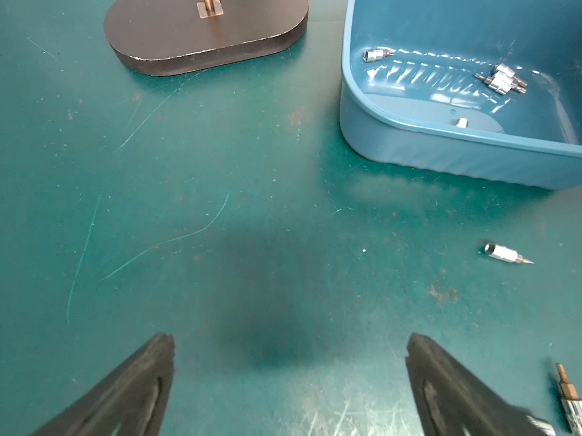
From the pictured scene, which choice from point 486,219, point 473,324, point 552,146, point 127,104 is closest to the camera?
point 552,146

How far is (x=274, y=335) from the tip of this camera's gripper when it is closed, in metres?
0.080

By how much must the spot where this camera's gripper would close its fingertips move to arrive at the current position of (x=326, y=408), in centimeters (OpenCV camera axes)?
(2.2, 6.5, 6.1)

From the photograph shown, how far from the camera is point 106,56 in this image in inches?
10.00

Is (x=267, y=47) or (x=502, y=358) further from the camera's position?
(x=267, y=47)

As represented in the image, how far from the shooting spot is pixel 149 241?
19.0 centimetres

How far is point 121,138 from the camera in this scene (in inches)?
8.70

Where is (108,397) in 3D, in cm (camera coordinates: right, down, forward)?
(-5.0, 4.6, 6.8)

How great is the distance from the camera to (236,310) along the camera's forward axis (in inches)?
6.91

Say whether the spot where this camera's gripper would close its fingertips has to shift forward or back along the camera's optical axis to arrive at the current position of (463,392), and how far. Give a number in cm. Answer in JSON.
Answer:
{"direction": "back", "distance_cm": 2.9}

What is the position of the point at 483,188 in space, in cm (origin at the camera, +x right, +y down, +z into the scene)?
(16.7, -2.4, 21.1)

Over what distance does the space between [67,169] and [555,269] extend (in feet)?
1.328

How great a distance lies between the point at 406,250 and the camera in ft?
0.630

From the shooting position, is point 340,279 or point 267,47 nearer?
point 340,279

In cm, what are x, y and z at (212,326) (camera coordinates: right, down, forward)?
(-5.5, 7.1, 17.2)

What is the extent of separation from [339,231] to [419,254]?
0.064 metres

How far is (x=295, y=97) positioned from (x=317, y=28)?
100mm

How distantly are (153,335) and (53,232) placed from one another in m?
0.114

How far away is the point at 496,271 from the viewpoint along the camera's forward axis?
0.616 ft

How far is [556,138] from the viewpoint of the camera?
224 millimetres

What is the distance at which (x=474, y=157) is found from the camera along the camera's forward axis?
0.177 meters

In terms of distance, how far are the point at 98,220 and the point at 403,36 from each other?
0.322 m

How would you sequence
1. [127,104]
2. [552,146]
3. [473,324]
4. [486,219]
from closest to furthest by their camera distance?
[552,146]
[473,324]
[486,219]
[127,104]

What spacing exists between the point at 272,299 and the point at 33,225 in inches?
7.73

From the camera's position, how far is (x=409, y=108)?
0.233m

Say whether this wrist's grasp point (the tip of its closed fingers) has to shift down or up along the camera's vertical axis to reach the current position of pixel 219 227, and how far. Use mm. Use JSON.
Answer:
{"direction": "up", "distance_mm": 42}
